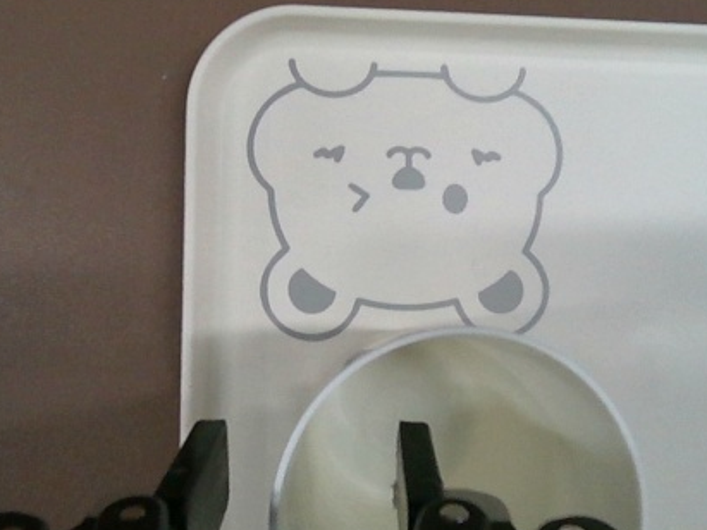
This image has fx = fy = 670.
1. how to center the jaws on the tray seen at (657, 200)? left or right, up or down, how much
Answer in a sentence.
Jog 11.5 cm right and 6.6 cm up.
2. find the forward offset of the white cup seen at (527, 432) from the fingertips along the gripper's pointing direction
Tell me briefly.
Estimated 3.7 cm.
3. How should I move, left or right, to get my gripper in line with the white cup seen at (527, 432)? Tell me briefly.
Right, that's it.
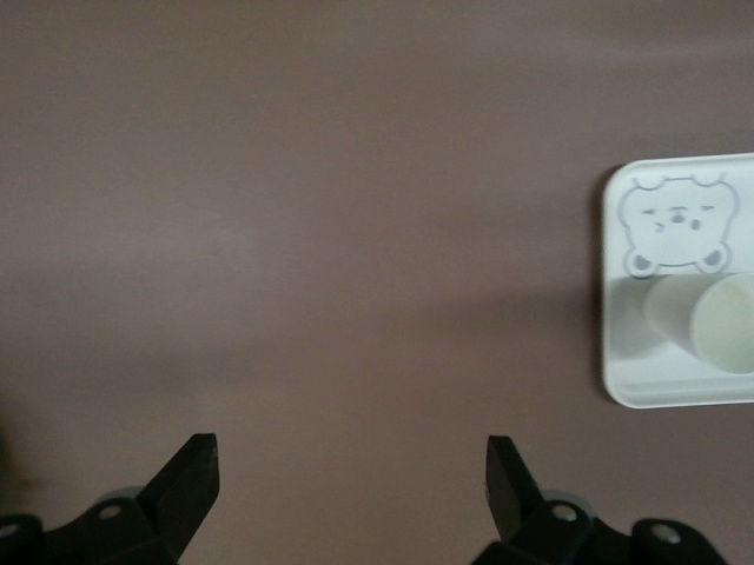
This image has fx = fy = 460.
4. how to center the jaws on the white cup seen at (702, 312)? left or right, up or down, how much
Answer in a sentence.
Jog 24.3 cm right and 3.0 cm up.
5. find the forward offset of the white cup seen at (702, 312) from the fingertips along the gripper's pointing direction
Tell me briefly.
Estimated 16.6 cm.
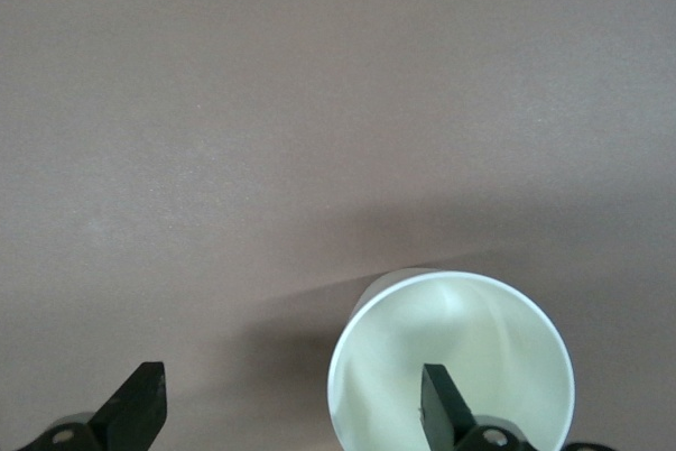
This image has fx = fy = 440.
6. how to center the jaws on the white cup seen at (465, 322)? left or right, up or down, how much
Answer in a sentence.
Jog 8.2 cm right and 0.9 cm up.
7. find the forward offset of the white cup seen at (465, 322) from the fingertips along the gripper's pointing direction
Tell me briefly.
Estimated 5.2 cm.
